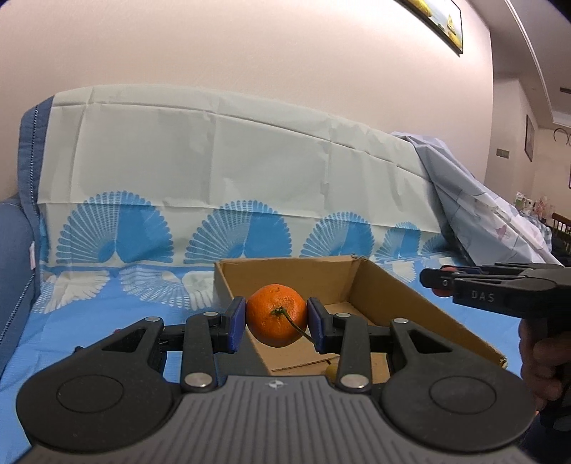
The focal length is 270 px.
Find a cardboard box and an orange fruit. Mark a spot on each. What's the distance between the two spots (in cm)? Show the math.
Cardboard box: pixel (348, 284), depth ≈ 51.4 cm
Orange fruit: pixel (272, 329), depth ≈ 13.0 cm
Difference across the image ≈ 14.9 cm
Depth difference = 51.4 − 13.0 = 38.4 cm
Total distance = √(difference across the image² + depth difference²) = √(14.9² + 38.4²) = 41.2 cm
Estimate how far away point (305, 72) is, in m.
0.753
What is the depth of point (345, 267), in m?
0.491
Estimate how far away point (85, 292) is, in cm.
42.8
